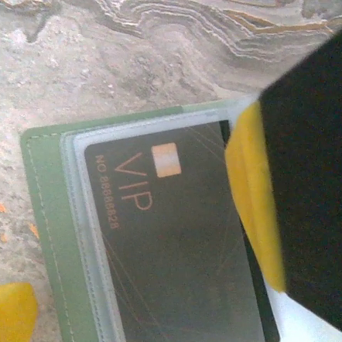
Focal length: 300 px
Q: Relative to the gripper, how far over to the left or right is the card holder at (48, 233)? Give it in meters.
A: 0.05 m to the left
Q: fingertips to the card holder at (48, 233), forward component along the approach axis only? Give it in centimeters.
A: ~2 cm
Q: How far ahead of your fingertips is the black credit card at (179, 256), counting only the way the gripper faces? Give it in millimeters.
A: ~15 mm
